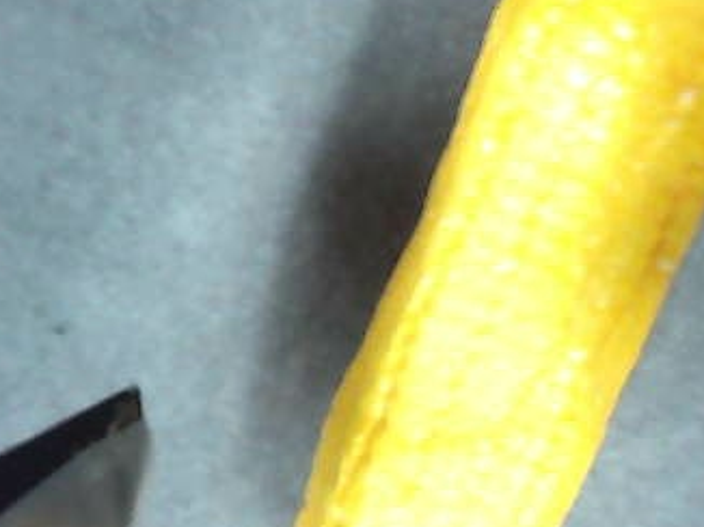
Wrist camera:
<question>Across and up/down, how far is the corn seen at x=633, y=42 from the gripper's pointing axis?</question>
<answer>right 2.3 cm, up 4.8 cm</answer>
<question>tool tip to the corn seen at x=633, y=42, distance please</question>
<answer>roughly 5.6 cm</answer>
